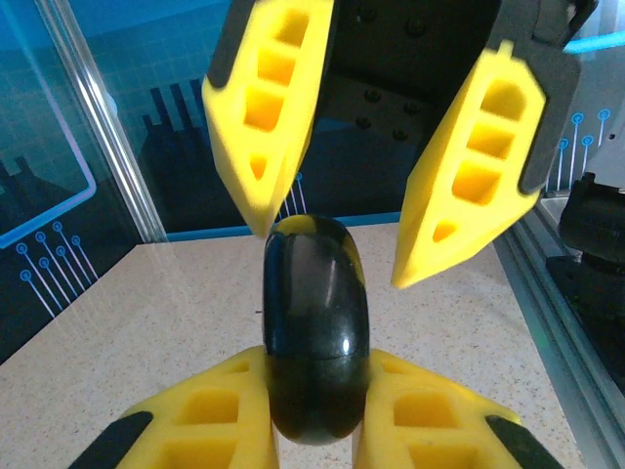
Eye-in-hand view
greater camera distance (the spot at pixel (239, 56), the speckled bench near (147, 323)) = speckled bench near (147, 323)
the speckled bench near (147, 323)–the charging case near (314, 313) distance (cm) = 56.8
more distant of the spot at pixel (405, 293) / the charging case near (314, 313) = spot at pixel (405, 293)
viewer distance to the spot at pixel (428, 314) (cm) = 46.2
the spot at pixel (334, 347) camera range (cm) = 6.2
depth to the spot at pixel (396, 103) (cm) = 14.4
